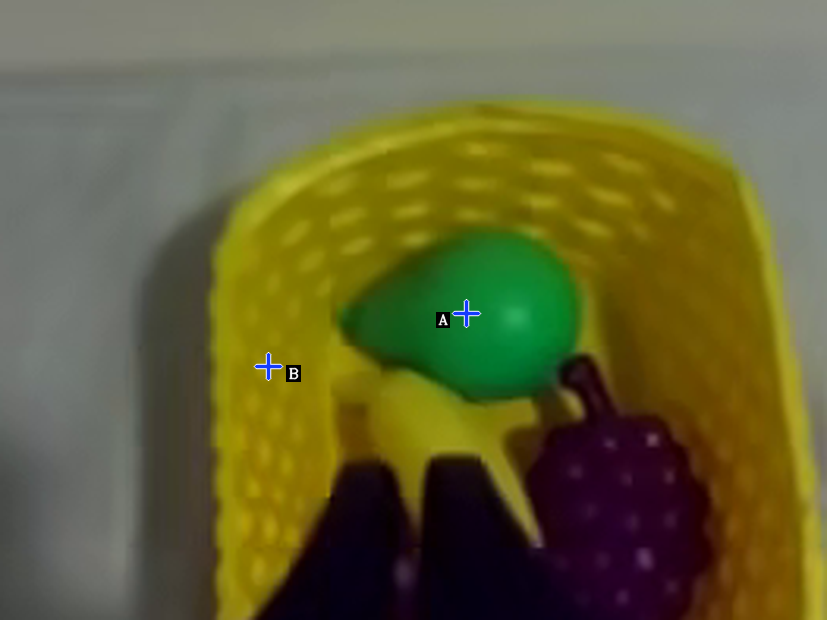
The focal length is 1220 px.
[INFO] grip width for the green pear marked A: 7.5cm
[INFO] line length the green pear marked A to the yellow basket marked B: 7.2cm
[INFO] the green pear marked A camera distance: 42.8cm
